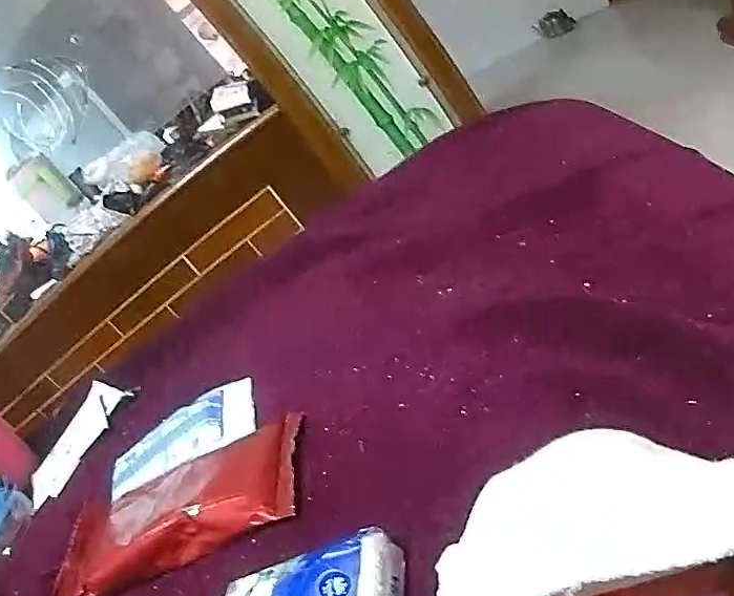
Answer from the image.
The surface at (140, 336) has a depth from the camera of 1216 millimetres.
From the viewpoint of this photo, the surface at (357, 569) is 207 millimetres away.
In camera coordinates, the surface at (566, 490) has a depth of 126 millimetres.
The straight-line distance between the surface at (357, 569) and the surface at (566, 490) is 108 millimetres.
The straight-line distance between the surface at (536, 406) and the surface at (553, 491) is 136 millimetres.
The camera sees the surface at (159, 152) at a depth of 1202 millimetres.
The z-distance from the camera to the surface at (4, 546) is 495 millimetres.
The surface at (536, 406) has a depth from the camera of 259 millimetres.
